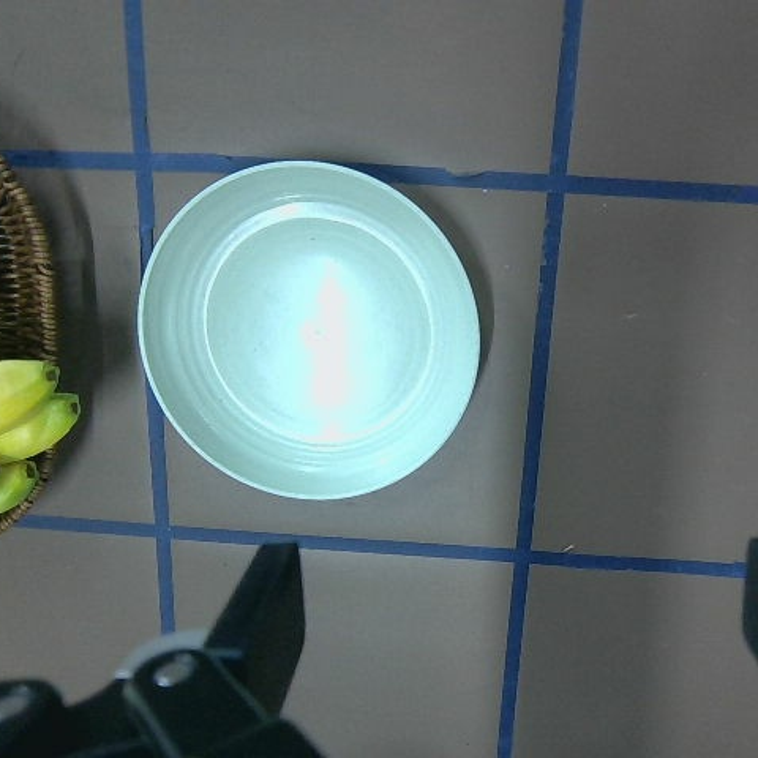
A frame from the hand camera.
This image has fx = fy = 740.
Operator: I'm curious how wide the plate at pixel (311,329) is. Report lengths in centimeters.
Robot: 19.6cm.
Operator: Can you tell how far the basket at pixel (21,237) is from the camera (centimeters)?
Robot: 42.2cm.
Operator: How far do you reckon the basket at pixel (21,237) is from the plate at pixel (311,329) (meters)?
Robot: 0.172m.
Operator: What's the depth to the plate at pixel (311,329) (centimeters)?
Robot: 44.0cm.
